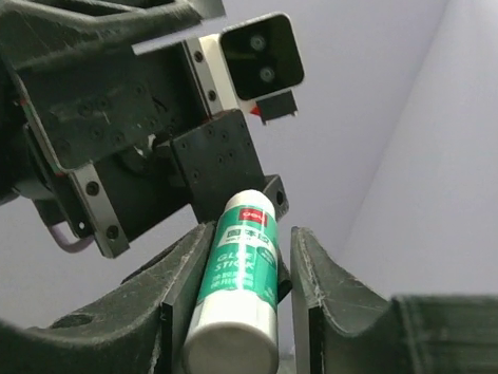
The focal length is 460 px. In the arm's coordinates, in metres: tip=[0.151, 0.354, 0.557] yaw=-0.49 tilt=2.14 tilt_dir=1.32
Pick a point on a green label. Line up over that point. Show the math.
Green label: at (241, 266)
Where the gripper would land: (255, 237)
Offset right in the picture ≈ -0.004 m
Offset up in the picture ≈ -0.035 m
Picture right, in the arm's axes = (cos(yaw), sin(yaw)) = (cos(-0.49), sin(-0.49)) = (0.882, -0.471)
Picture up, in the arm's axes = (-sin(yaw), cos(yaw)) = (0.471, 0.882)
Move = offset right × picture right + offset up × picture up = -0.004 × (0.882, -0.471) + (-0.035) × (0.471, 0.882) = (-0.020, -0.029) m
Goal = tip + move = (0.151, 0.354) + (-0.020, -0.029) = (0.131, 0.325) m
Length of the move = √((-0.020)² + (-0.029)²) = 0.035 m
Lined up to begin with (within 0.02 m)? 0.035 ≥ 0.02, so no
